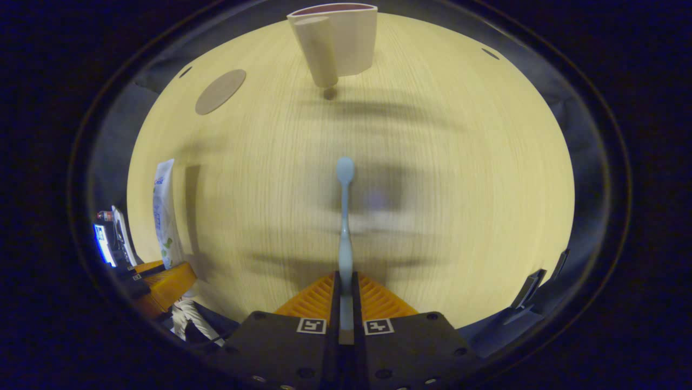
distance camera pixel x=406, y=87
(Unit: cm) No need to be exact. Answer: 14 cm
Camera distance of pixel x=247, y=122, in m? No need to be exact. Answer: 0.15 m
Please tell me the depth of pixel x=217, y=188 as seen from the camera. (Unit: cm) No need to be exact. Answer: 15 cm
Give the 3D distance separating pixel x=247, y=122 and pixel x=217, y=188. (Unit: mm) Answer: 86 mm
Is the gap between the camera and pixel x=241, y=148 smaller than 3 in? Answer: no
